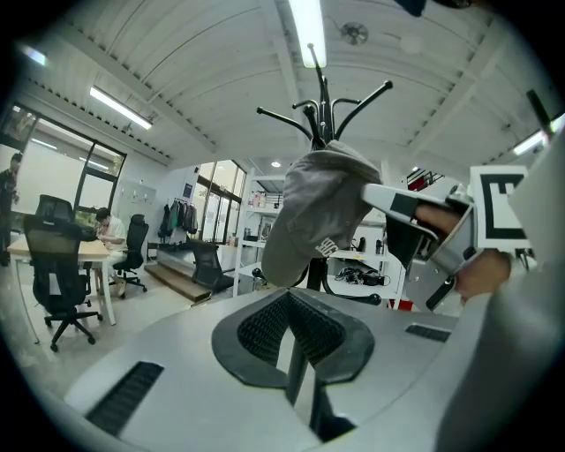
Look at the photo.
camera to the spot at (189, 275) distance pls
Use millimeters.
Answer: roughly 2005 mm
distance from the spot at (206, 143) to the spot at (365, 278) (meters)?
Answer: roughly 3.481 m
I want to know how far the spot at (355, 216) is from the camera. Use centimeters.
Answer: roughly 15.1 cm
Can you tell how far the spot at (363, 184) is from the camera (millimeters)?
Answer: roughly 150 mm
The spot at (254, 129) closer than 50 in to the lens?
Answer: no
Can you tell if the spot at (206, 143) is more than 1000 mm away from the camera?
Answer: yes
